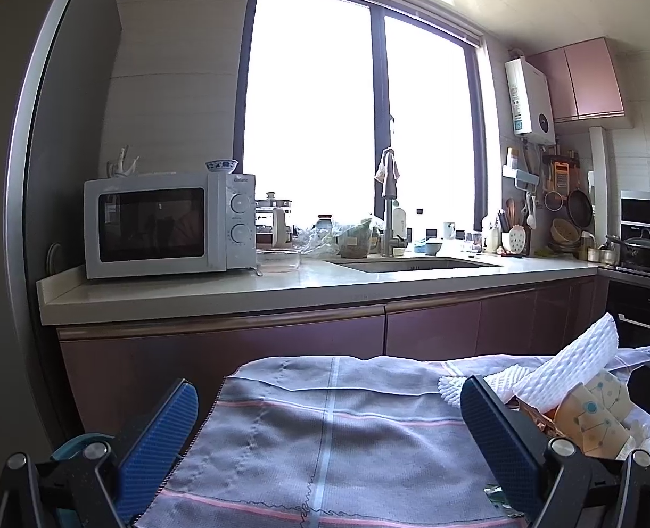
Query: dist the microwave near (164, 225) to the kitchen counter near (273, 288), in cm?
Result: 32.3 centimeters
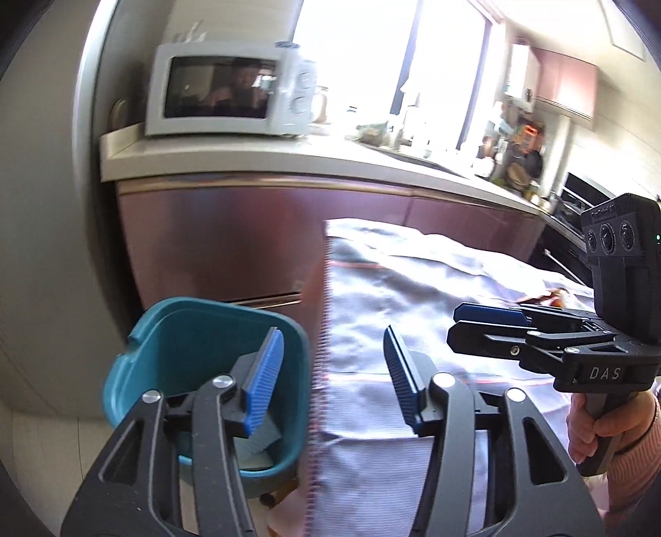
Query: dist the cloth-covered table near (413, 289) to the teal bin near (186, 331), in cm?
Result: 27.4 centimeters
